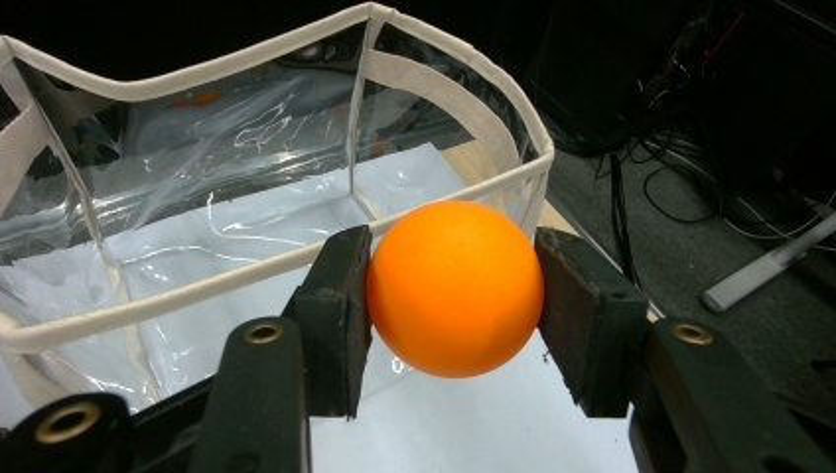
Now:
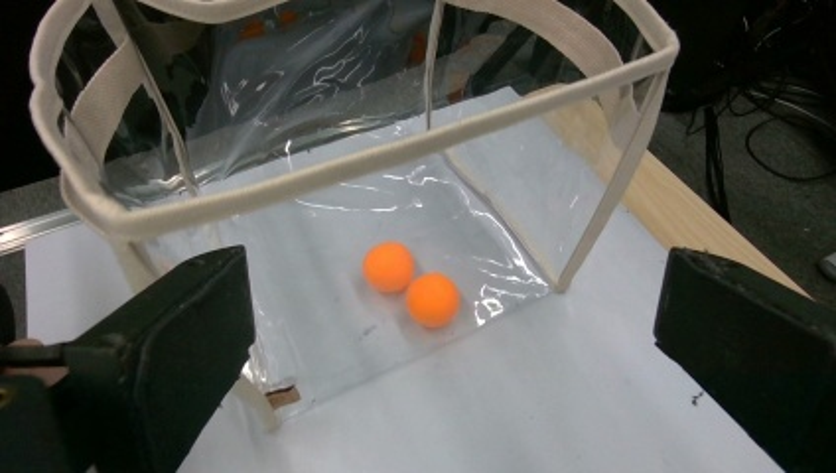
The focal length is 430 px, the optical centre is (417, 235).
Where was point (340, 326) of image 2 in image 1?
hidden
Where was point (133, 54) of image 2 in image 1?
[38, 117]
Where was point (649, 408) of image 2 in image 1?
[547, 454]
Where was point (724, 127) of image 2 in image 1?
[626, 172]
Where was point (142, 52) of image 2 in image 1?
[48, 114]
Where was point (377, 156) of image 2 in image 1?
[284, 260]
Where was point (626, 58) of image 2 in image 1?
[519, 148]
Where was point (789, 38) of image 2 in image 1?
[674, 99]
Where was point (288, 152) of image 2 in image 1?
[210, 204]
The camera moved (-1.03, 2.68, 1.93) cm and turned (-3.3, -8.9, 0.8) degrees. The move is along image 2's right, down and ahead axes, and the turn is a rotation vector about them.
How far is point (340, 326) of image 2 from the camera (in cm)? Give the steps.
Match in image 1: hidden, so can't triangulate
Depth by eye ≈ 33.2 cm
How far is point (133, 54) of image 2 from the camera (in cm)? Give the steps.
Match in image 1: (38, 117)
Lens distortion: small
Corrected for the turn = (38, 117) rotated by (3.3, 8.9, -0.8) degrees = (137, 109)
Disparity in y = 109 - 54 = 55 px
Pixels from centre = 109 - 235 = -126 px
Depth = (focal length * move down - pixels from centre * move ahead) / disparity = (430 * 2.68 - (-126) * 1.93) / 55 = (1152.4 - (-243.18)) / 55 = 1395.58 / 55 = 25.4 cm
